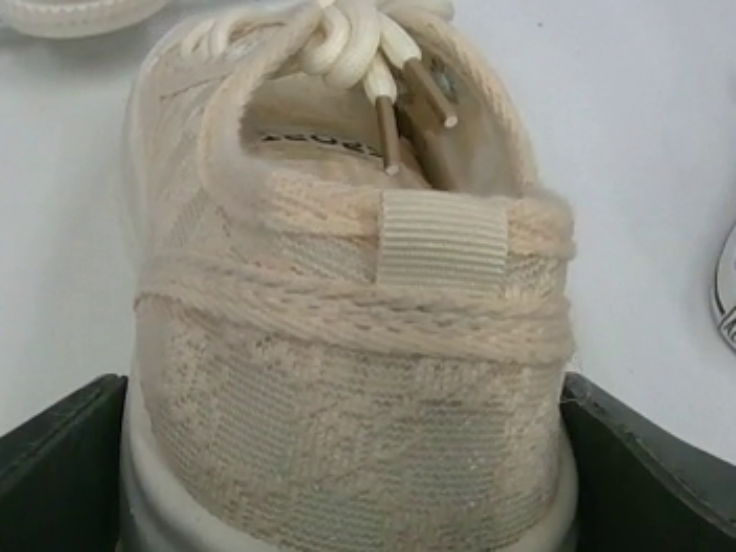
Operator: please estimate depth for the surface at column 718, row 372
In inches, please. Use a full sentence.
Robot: The z-distance from the camera to the surface at column 718, row 372 is 12.2 inches.
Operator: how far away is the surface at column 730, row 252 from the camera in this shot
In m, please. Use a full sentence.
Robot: The surface at column 730, row 252 lies at roughly 0.317 meters from the camera.
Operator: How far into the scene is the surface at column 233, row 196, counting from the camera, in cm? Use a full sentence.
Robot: The surface at column 233, row 196 appears at a camera distance of 10.2 centimeters.
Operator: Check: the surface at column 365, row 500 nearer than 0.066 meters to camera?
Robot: No.
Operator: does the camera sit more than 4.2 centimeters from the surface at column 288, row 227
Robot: Yes.
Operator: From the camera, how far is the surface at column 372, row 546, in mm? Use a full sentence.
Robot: The distance from the camera to the surface at column 372, row 546 is 98 millimeters.
